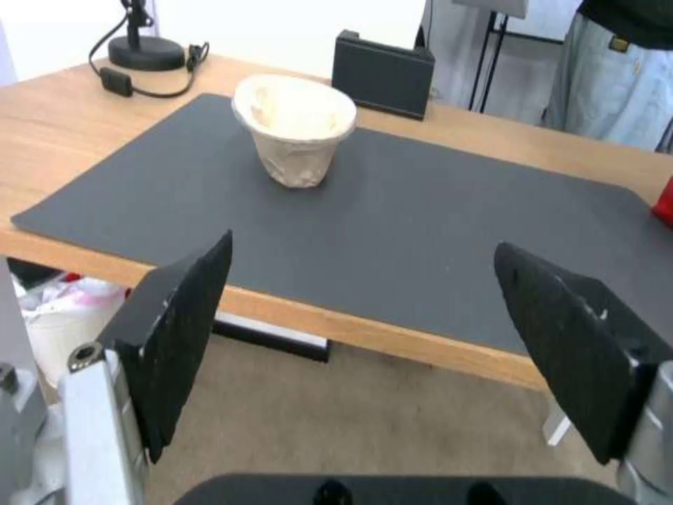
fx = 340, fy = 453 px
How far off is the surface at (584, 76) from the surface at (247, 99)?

around 52.4 inches

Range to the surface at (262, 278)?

around 12.5 inches

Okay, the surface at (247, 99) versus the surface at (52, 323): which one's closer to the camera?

the surface at (247, 99)

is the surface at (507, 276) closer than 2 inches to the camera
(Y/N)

N

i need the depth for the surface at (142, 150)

around 17.0 inches

